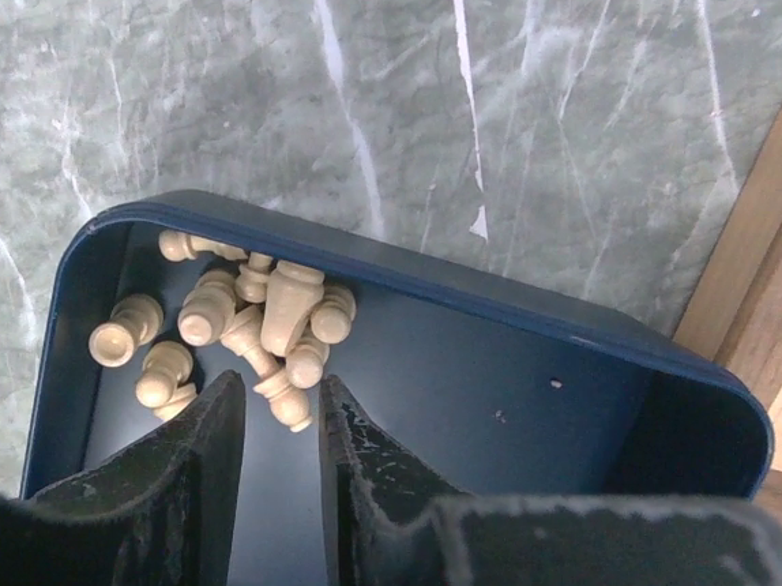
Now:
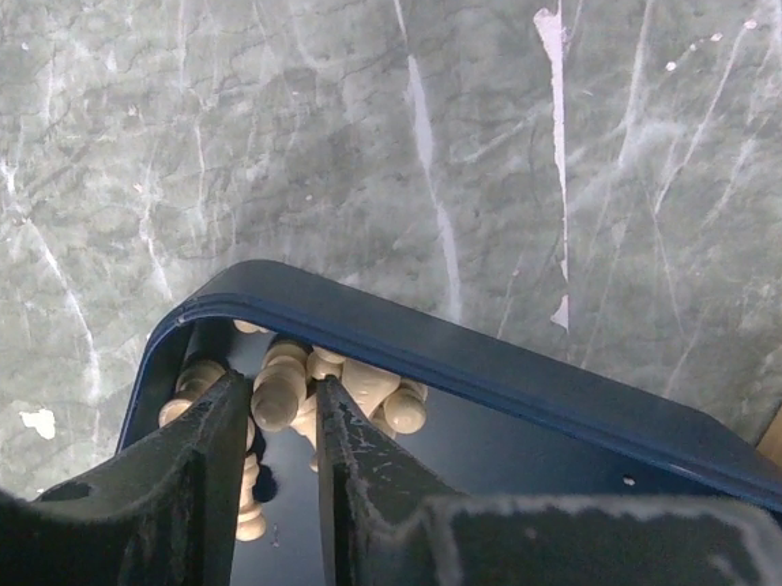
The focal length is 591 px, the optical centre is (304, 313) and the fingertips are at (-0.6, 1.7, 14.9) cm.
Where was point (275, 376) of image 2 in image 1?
[203, 296]
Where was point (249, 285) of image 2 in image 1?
[170, 199]
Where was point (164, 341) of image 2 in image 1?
[78, 254]
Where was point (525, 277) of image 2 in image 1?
[441, 190]
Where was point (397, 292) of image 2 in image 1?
[320, 213]
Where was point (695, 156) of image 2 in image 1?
[593, 60]
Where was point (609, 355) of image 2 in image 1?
[528, 261]
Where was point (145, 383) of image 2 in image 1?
[63, 304]
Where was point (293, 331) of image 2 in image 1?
[217, 238]
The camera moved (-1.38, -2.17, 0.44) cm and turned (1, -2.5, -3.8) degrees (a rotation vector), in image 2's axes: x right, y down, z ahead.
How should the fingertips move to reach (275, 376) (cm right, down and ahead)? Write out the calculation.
Same point in image 1: (203, 296)
Lens distortion: small
Without the rotation = (203, 296) rotated by (-1, 2.5, 3.8) degrees = (230, 301)
Shift in y = 301 − 376 = -75 px
Pixels from centre = 301 − 313 = -12 px
Depth = (focal length × move down − pixels from centre × move ahead) ÷ shift = (591 × (-2.17) − (-12) × 0.44) ÷ (-75) = (-1282.47 − (-5.28)) ÷ (-75) = -1277.19 ÷ (-75) = 17.0 cm
Right of the camera = (x − centre x) × depth ÷ focal length = (275 − 304) × 17.0 ÷ 591 = -0.8 cm
Down from the camera = (y − centre y) × depth ÷ focal length = (376 − 313) × 17.0 ÷ 591 = 1.8 cm
From the fingertips = (right, down, depth) − fingertips = (-0.8, 1.8, 17.0) − (-0.6, 1.7, 14.9) = (-0.2, 0.1, 2.1) cm
Between the fingers? maybe
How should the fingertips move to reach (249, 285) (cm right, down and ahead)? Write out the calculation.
Same point in image 1: (170, 199)
Lens distortion: small
Without the rotation = (170, 199) rotated by (-1, 2.5, 3.8) degrees = (205, 203)
Shift in y = 203 − 285 = -82 px
Pixels from centre = 203 − 313 = -110 px
Depth = (focal length × move down − pixels from centre × move ahead) ÷ shift = (591 × (-2.17) − (-110) × 0.44) ÷ (-82) = (-1282.47 − (-48.4)) ÷ (-82) = -1234.07 ÷ (-82) = 15.0 cm
Right of the camera = (x − centre x) × depth ÷ focal length = (249 − 304) × 15.0 ÷ 591 = -1.4 cm
Down from the camera = (y − centre y) × depth ÷ focal length = (285 − 313) × 15.0 ÷ 591 = -0.7 cm
From the fingertips = (right, down, depth) − fingertips = (-1.4, -0.7, 15.0) − (-0.6, 1.7, 14.9) = (-0.8, -2.4, 0.1) cm
Between the fingers? no
